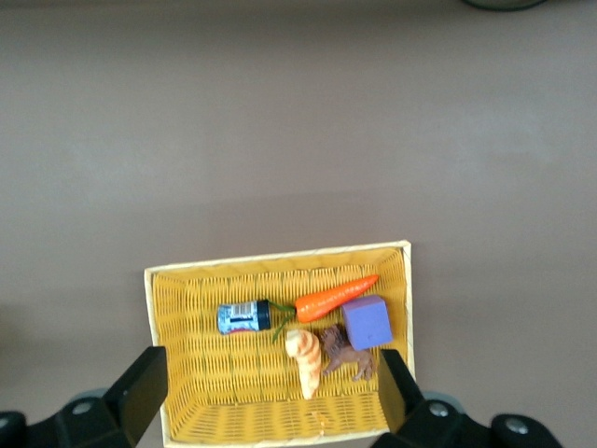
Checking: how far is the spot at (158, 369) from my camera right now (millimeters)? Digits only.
140
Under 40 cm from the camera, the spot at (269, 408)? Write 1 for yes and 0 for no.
0
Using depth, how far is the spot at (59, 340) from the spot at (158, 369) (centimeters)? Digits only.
57.5
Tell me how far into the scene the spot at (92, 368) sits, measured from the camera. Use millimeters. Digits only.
589
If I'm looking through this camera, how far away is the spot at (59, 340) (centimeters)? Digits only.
58.5
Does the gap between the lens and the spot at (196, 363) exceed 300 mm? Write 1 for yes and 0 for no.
1
